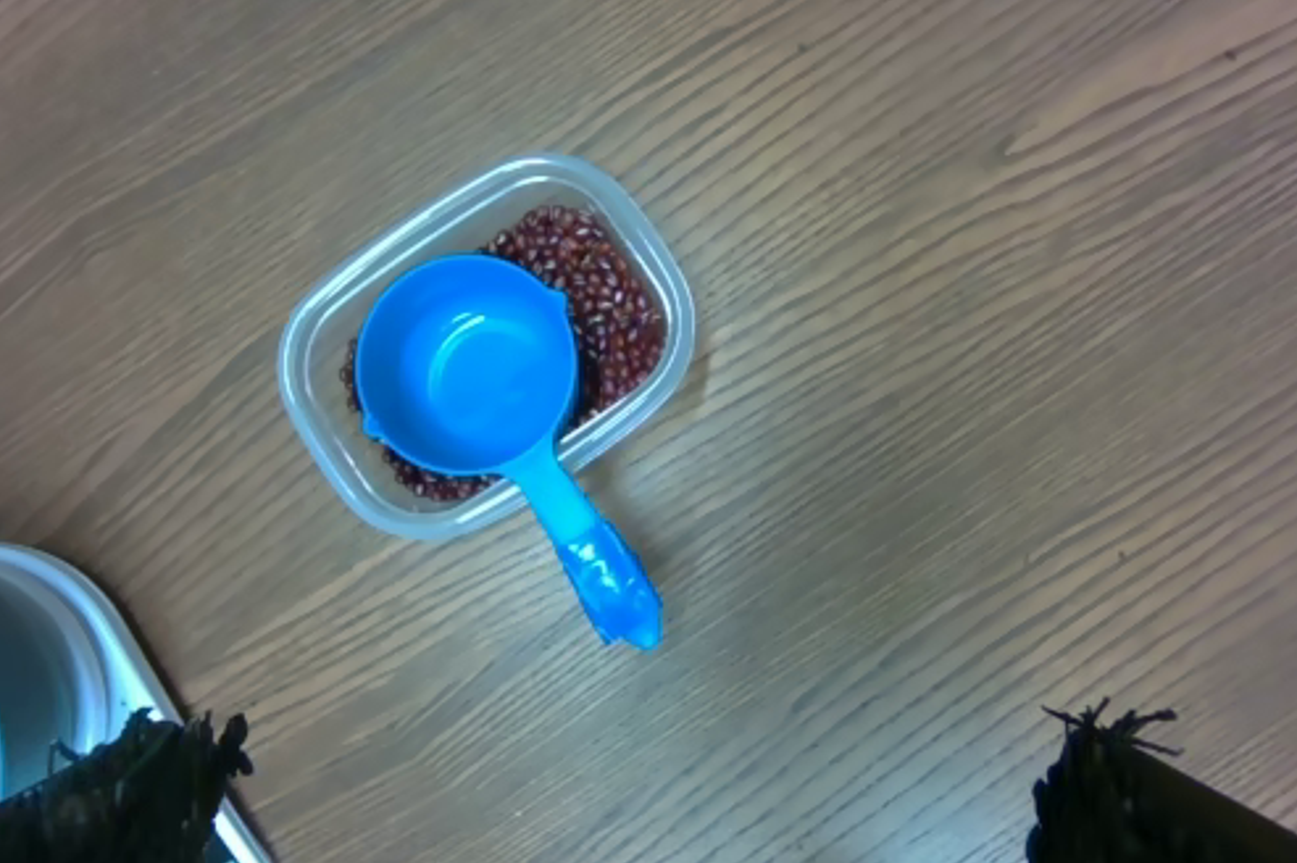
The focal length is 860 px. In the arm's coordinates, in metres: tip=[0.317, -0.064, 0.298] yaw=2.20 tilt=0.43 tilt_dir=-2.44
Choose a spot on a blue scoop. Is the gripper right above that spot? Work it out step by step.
Blue scoop: pixel (466, 369)
Spot straight below the gripper: (664, 533)
Error right in the picture ≈ -0.086 m
Error up in the picture ≈ 0.074 m
Picture right, in the arm's axes = (cos(yaw), sin(yaw)) = (cos(2.20), sin(2.20)) = (-0.589, 0.808)
Picture up, in the arm's axes = (-sin(yaw), cos(yaw)) = (-0.808, -0.589)
Move = error right * picture right + error up * picture up = -0.086 * (-0.589, 0.808) + 0.074 * (-0.808, -0.589) = (-0.009, -0.113) m
Goal = tip + move = (0.317, -0.064) + (-0.009, -0.113) = (0.308, -0.177) m
Length of the move = sqrt((-0.009)^2 + (-0.113)^2) = 0.113 m
Lined up (within 0.02 m)? 0.113 >= 0.02, so no
